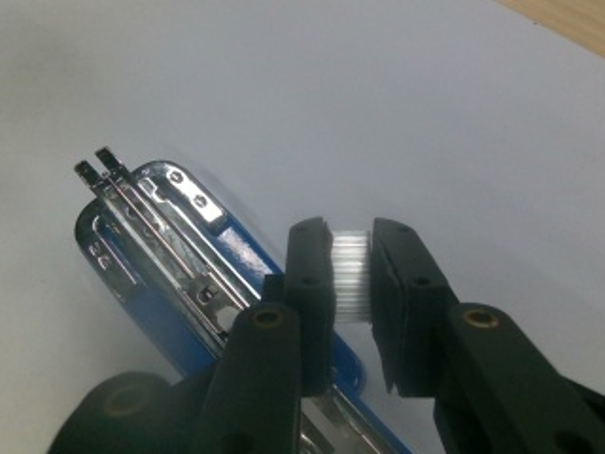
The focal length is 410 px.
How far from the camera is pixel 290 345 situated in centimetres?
6.4

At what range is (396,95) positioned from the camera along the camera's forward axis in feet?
0.696

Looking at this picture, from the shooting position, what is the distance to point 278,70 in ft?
0.742

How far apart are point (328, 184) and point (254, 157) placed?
39 mm

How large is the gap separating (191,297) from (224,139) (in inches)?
3.76

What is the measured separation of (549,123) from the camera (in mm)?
197

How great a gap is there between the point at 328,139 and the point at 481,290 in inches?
3.91

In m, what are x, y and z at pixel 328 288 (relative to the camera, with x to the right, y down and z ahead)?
(0.005, 0.011, 0.076)

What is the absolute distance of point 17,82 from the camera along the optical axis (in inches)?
9.38

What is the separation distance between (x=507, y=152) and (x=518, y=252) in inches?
2.02

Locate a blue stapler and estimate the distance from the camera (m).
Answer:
(167, 275), 0.148 m

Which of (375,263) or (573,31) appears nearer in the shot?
(375,263)

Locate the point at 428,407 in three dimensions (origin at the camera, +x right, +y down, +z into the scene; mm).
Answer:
(46, 65, 148)

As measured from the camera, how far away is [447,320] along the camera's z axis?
0.069 m

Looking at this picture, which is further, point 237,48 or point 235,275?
point 237,48

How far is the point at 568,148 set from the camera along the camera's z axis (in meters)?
0.190

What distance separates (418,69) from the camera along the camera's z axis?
0.219m
